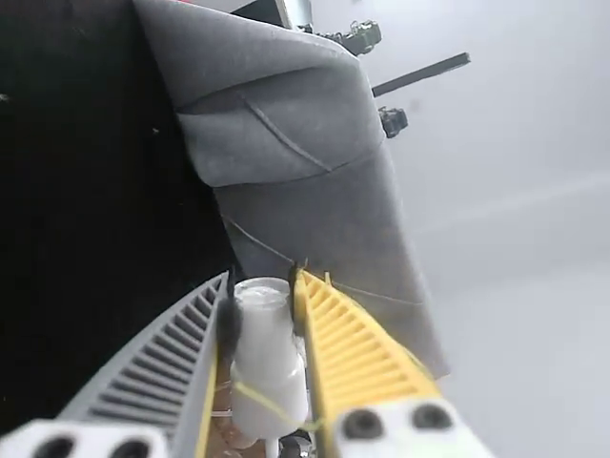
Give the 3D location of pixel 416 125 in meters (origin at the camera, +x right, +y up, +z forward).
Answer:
(0.634, 0.521, 2.272)

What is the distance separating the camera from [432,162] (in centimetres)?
229.1

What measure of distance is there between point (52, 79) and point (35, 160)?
0.242ft

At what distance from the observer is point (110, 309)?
1.017 feet

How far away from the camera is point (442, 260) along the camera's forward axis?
77.54 inches

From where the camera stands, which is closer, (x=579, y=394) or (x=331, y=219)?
(x=331, y=219)

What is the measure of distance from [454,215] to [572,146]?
2.080 feet

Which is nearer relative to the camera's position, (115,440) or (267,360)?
(115,440)

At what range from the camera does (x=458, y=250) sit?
2.012 m

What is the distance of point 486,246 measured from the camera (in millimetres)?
1964

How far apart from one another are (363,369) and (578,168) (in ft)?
8.134

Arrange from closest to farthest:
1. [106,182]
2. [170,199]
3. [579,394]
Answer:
[106,182] < [170,199] < [579,394]

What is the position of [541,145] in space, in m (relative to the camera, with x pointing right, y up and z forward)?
(1.222, 0.393, 2.154)

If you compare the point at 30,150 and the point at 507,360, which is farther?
the point at 507,360

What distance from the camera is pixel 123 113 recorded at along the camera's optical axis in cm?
39.0

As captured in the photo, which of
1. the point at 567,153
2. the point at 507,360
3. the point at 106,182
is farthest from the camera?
the point at 567,153

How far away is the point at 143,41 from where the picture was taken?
457 mm

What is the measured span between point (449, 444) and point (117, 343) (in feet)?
0.932

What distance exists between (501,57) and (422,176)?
0.671 metres

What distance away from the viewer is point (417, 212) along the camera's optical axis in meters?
2.353

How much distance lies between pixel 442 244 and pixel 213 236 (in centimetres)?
182.1

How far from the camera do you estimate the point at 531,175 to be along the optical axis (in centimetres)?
219.1

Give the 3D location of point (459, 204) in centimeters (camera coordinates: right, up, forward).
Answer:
(87.5, 10.8, 230.4)
